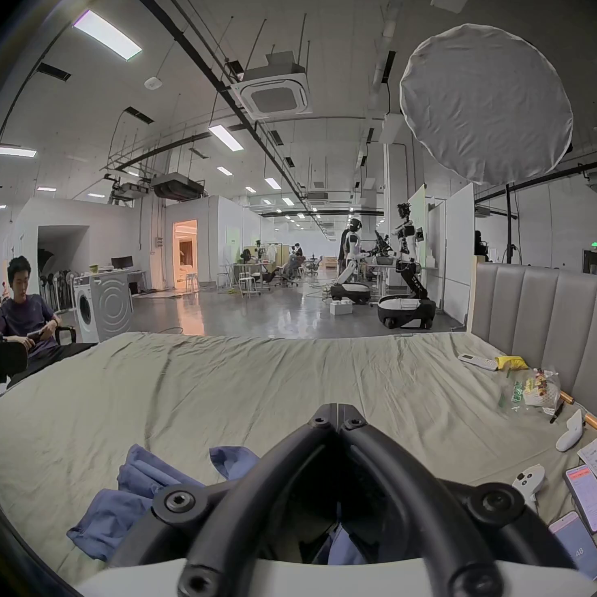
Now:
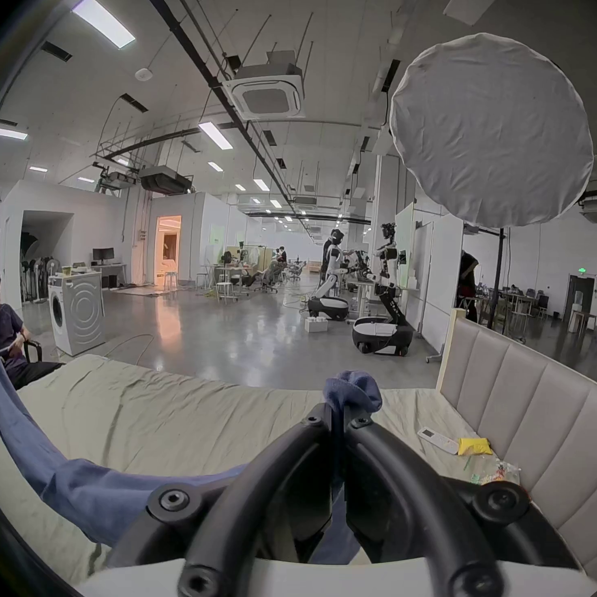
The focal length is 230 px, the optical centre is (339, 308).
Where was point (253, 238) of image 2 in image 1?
[268, 238]
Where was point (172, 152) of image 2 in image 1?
[181, 159]
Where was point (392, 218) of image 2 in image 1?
[405, 201]
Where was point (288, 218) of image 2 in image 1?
[300, 216]
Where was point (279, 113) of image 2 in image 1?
[287, 110]
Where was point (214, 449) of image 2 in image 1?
[272, 380]
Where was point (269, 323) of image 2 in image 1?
[292, 314]
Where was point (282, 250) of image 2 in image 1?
[297, 247]
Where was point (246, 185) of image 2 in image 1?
[256, 187]
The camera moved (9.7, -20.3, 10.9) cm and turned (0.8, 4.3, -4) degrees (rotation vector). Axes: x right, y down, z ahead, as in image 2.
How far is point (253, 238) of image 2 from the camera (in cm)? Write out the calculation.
In image 1: (268, 238)
Lens distortion: too large to triangulate
Estimated depth ≈ 688.5 cm
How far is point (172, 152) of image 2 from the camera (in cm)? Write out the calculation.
In image 1: (181, 159)
Lens distortion: too large to triangulate
Estimated depth ≈ 458.6 cm
